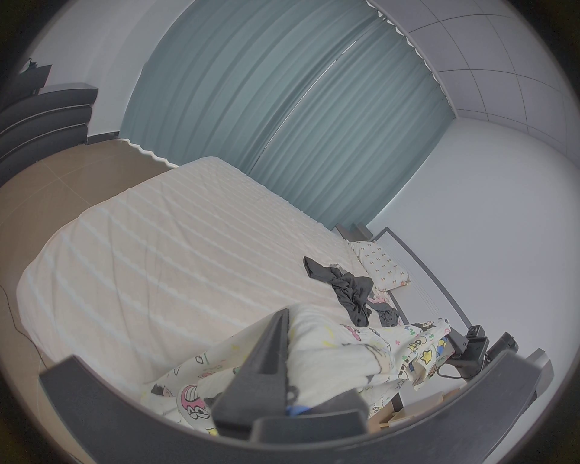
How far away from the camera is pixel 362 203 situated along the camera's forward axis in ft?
6.223

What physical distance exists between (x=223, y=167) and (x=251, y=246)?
2.743 ft

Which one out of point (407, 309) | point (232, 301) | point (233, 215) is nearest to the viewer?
point (232, 301)

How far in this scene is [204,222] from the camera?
560 millimetres

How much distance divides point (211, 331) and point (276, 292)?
273mm

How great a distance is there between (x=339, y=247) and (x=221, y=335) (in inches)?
50.54

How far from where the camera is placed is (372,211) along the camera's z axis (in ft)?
6.483

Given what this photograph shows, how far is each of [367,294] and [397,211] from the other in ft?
5.016

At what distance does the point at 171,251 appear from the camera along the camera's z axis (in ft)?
1.263

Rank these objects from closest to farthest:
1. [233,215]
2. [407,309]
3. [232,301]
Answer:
[232,301] < [233,215] < [407,309]

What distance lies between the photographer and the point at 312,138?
1418 millimetres

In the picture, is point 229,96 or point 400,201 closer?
point 229,96

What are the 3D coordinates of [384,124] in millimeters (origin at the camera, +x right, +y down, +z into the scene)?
(1064, -1197, 1360)

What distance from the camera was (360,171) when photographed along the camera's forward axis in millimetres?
1661

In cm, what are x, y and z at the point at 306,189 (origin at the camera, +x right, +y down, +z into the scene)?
(19.0, -46.9, 171.6)

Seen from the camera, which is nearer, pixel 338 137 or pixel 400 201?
pixel 338 137

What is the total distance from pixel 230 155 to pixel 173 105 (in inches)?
32.63

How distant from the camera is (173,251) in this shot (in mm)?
389

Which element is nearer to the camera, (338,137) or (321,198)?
(338,137)

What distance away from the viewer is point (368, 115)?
4.296 ft

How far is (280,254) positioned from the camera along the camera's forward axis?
73.4cm

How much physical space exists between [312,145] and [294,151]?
0.193 meters

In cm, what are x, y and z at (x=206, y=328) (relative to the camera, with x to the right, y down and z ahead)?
(-18.7, 22.0, 29.4)
